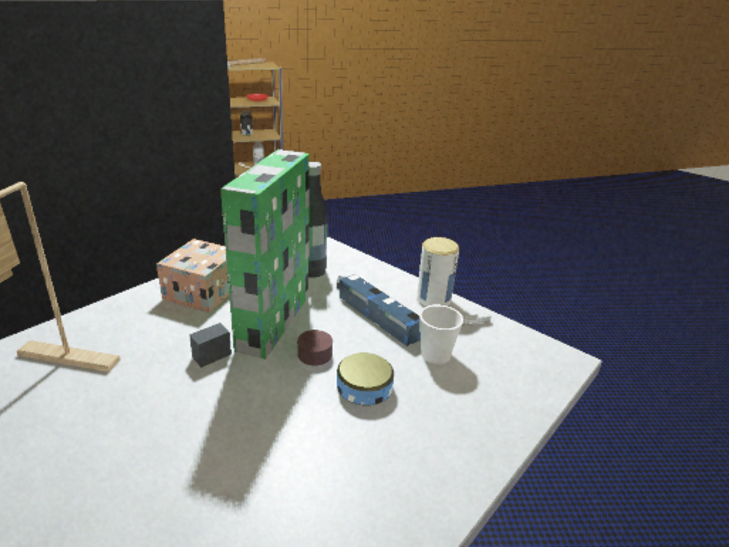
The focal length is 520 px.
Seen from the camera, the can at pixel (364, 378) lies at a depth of 76.1 centimeters.
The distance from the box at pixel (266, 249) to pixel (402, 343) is 29.2 centimeters.
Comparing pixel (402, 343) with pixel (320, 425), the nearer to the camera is pixel (320, 425).
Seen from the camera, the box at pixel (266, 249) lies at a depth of 75.6 centimeters.
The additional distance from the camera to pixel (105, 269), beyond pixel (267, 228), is 47.4 centimeters.
